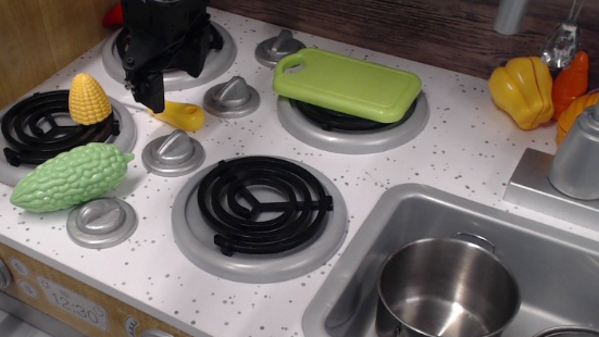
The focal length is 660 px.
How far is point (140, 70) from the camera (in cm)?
51.4
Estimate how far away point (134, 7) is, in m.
0.499
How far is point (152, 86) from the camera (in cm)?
51.9
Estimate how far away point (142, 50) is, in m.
0.509
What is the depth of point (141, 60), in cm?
50.4
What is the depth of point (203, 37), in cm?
54.9
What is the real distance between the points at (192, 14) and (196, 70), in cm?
6.3
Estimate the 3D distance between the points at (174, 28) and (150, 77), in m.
0.041
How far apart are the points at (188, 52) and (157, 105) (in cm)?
6.3
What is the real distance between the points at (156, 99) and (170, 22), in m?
0.067
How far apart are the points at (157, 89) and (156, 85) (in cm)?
0.6
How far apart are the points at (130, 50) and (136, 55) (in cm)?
0.7
